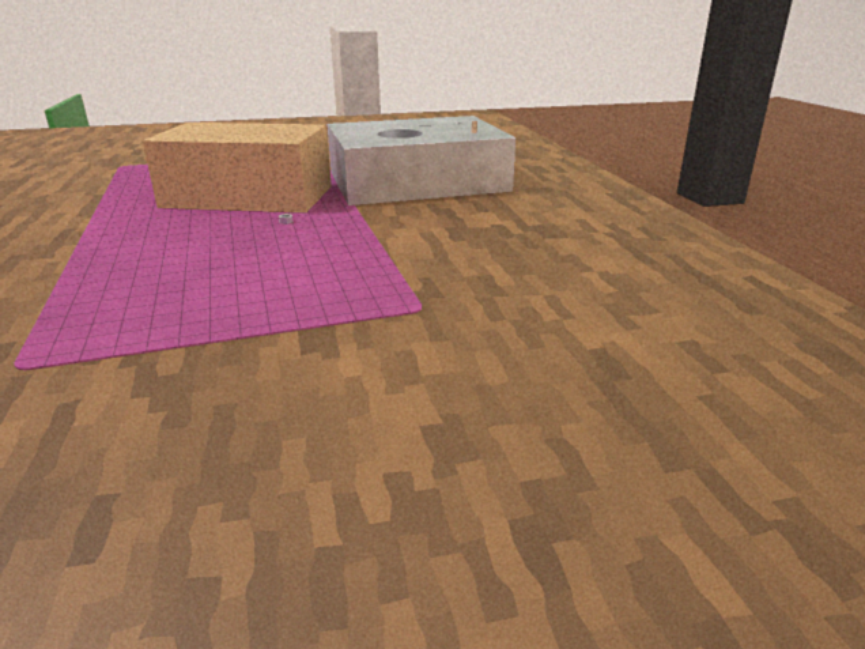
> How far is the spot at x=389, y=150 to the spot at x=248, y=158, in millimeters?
150
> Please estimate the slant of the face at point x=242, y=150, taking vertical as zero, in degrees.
1
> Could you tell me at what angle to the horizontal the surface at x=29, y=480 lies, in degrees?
0
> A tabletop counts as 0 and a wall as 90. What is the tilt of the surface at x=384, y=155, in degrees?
90
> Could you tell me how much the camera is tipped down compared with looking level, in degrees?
28
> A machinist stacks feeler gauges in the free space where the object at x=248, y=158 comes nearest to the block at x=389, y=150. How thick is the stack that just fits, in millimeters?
8
